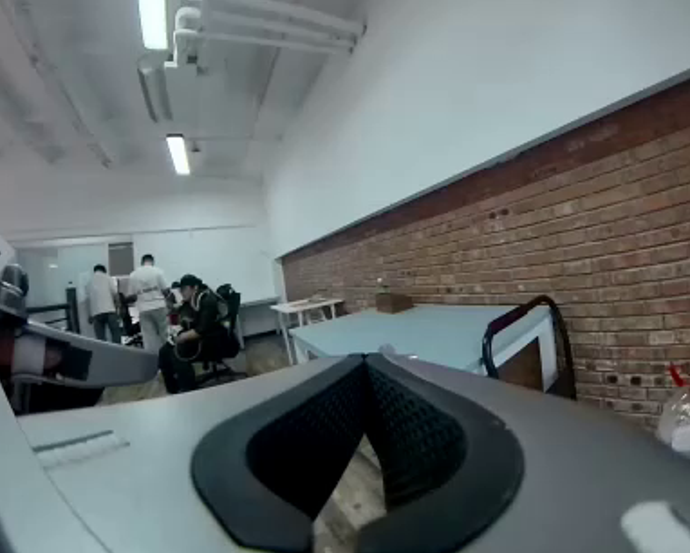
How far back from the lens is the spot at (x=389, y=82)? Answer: 1.39 metres
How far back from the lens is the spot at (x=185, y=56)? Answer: 1.47 metres
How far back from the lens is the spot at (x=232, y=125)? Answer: 3.15 metres
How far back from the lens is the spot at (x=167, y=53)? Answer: 1.47 metres
